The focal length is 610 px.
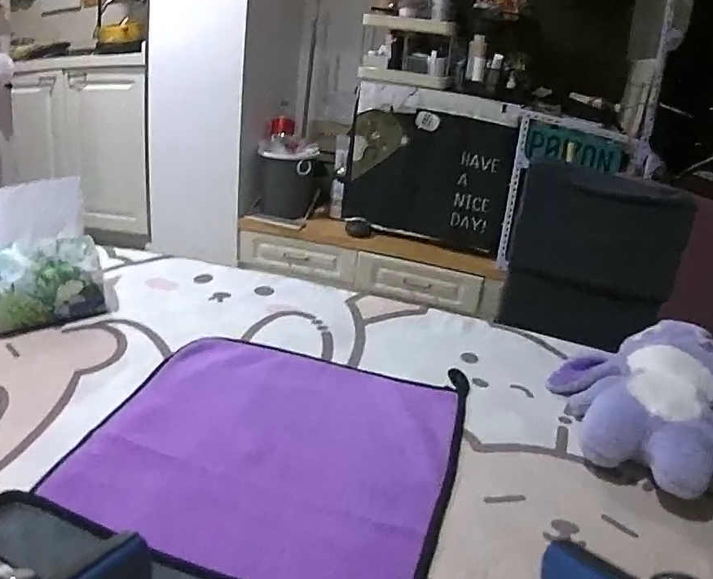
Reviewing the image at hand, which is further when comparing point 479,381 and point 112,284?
point 112,284

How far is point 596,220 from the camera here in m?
1.238

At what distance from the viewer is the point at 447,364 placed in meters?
0.644

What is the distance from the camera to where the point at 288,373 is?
0.591 metres

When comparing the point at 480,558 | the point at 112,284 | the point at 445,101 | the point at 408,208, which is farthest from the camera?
the point at 408,208

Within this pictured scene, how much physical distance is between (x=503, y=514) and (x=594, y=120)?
210.9cm

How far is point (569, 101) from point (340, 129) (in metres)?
1.001

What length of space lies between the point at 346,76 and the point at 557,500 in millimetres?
2409

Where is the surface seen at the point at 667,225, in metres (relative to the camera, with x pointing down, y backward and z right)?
(-0.165, -1.203, 0.675)

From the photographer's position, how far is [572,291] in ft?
4.322

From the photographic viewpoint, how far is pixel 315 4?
8.095 feet

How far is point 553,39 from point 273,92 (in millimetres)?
1169

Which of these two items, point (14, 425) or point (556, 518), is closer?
point (556, 518)

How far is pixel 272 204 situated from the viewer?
2.490 metres

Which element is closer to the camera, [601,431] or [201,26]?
[601,431]

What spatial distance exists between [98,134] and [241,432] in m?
2.418

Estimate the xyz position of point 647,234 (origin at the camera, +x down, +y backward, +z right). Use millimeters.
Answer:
(-143, -1223, 633)

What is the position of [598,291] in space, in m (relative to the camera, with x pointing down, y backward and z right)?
(-0.010, -1.303, 0.546)

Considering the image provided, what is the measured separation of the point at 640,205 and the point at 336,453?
1005 mm

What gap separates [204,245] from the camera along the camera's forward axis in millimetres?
2580

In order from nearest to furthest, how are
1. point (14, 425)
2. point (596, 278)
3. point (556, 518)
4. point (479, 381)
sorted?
1. point (556, 518)
2. point (14, 425)
3. point (479, 381)
4. point (596, 278)

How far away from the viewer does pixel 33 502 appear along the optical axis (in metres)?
0.353

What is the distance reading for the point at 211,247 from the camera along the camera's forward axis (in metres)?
2.574
